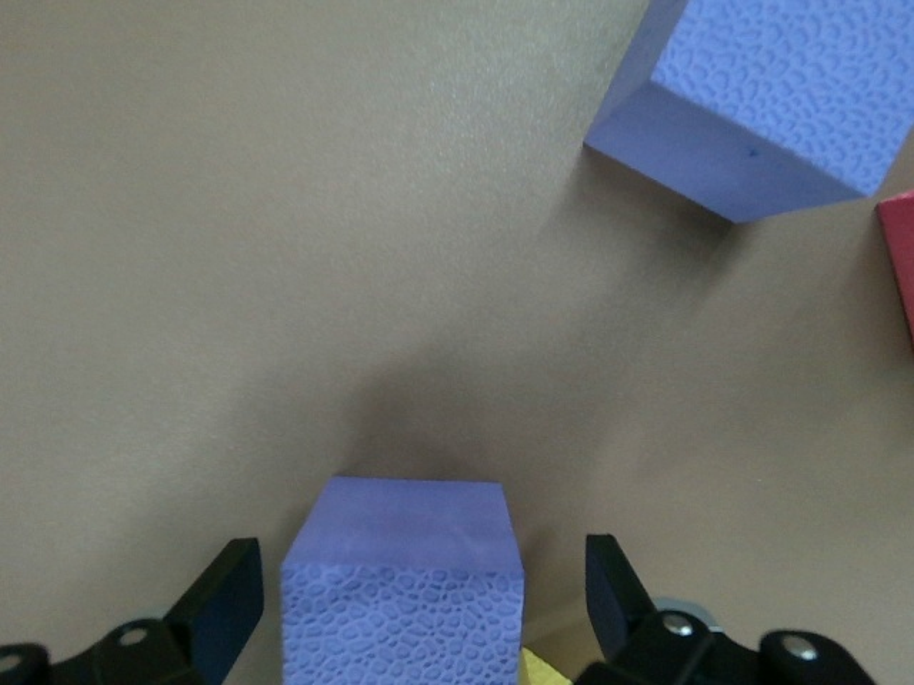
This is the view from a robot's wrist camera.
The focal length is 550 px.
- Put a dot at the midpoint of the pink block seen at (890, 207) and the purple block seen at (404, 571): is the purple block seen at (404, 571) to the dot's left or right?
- left
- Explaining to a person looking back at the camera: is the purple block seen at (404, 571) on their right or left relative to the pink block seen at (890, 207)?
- right
